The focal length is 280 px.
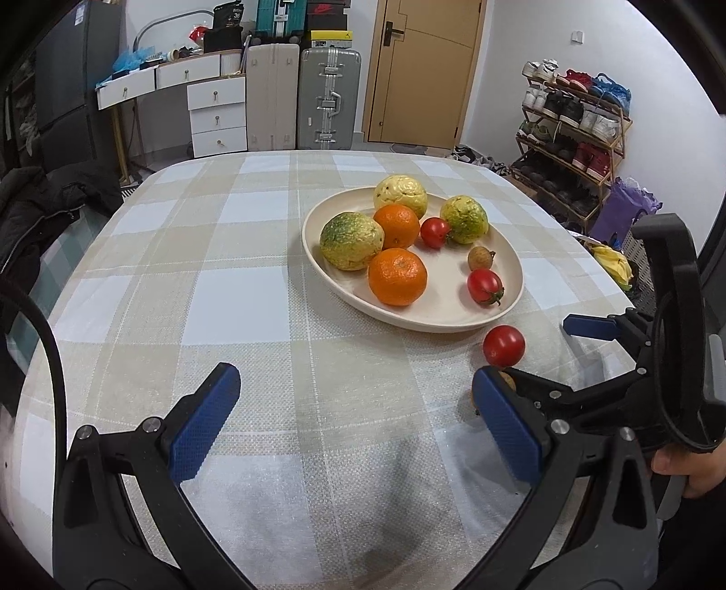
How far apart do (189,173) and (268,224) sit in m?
0.226

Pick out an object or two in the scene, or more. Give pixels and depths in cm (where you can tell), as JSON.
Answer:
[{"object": "loose longan", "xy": [507, 379]}, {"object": "shoe rack", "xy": [576, 131]}, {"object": "loose tomato", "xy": [504, 346], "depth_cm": 15.7}, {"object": "cream plate", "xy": [317, 213], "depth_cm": 24.5}]

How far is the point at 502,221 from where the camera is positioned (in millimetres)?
341

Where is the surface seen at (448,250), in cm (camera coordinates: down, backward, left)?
(-3.3, -26.1, -9.1)

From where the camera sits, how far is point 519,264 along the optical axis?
0.721 feet

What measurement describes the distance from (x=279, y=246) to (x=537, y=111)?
1683 millimetres

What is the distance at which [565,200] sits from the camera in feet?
3.744

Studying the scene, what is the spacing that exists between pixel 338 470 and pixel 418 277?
128 millimetres

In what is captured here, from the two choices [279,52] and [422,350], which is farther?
[279,52]

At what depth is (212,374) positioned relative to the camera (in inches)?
3.70

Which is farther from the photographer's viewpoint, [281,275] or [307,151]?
[307,151]

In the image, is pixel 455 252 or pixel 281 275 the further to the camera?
pixel 455 252

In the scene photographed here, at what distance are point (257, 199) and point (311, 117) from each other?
1392 mm

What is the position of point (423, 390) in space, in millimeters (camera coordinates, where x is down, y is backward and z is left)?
(64, -157, -41)

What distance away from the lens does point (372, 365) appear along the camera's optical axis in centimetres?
16.8

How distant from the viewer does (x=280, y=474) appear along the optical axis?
0.112 meters

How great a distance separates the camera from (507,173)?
158.3 centimetres

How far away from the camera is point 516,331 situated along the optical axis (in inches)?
6.42
